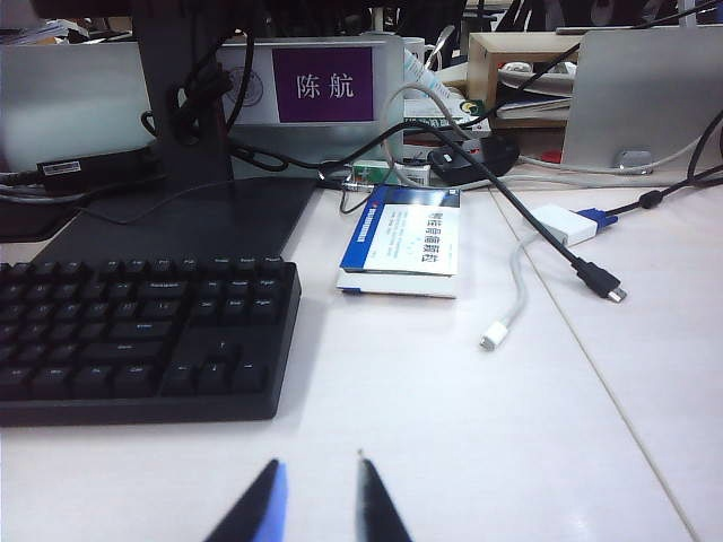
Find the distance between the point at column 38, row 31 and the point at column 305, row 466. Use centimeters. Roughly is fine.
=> 89 cm
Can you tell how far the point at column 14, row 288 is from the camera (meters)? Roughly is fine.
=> 0.36 m
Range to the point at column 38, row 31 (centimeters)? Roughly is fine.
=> 82 cm
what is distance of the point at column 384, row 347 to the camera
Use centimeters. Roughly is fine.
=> 36 cm
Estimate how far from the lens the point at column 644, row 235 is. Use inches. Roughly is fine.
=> 19 in
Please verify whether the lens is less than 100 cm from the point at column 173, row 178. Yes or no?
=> yes
